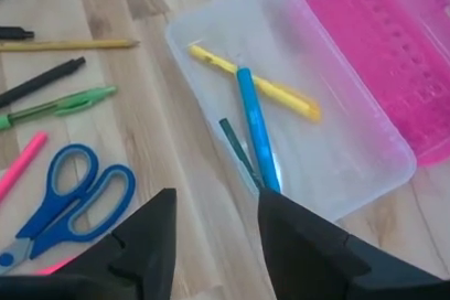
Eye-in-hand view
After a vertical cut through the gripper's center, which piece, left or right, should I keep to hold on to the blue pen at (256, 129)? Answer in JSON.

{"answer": "right"}

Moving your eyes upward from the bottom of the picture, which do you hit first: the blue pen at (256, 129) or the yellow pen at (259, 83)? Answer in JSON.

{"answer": "the blue pen"}

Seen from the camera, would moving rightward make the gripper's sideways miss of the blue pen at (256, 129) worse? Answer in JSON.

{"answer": "no"}

